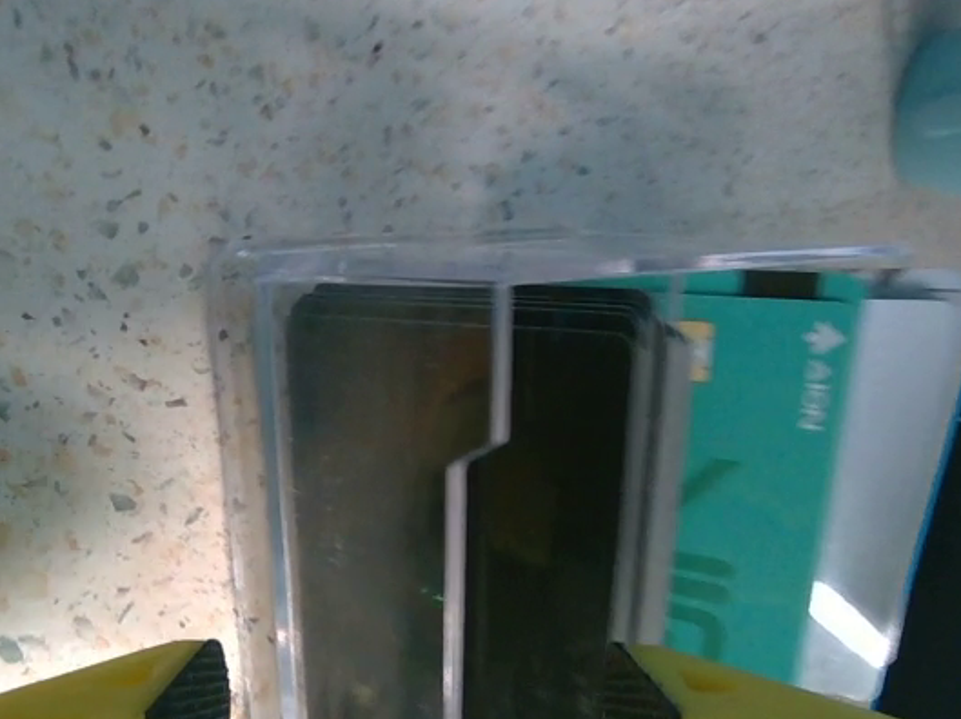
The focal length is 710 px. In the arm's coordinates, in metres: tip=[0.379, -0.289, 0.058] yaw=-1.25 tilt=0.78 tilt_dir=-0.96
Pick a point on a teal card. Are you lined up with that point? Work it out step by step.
Teal card: at (749, 476)
Going straight down, the gripper lands at: (234, 558)
Offset right in the picture ≈ 0.074 m
Offset up in the picture ≈ 0.012 m
Picture right, in the arm's axes = (cos(yaw), sin(yaw)) = (cos(-1.25), sin(-1.25)) = (0.315, -0.949)
Picture up, in the arm's axes = (-sin(yaw), cos(yaw)) = (0.949, 0.315)
Move = offset right · picture right + offset up · picture up = 0.074 · (0.315, -0.949) + 0.012 · (0.949, 0.315) = (0.035, -0.066) m
Target = tip + move = (0.379, -0.289) + (0.035, -0.066) = (0.414, -0.355) m
Distance to move = √(0.035² + (-0.066)²) = 0.075 m
Lined up (within 0.02 m)? 0.075 ≥ 0.02, so no
